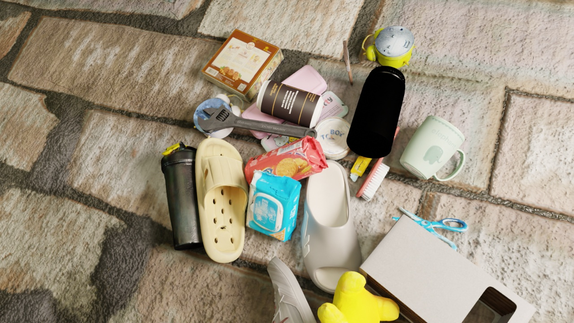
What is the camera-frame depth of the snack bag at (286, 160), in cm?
82.7
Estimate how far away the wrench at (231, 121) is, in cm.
86.8
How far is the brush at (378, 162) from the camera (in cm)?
82.0
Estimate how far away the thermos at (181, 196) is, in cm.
85.9
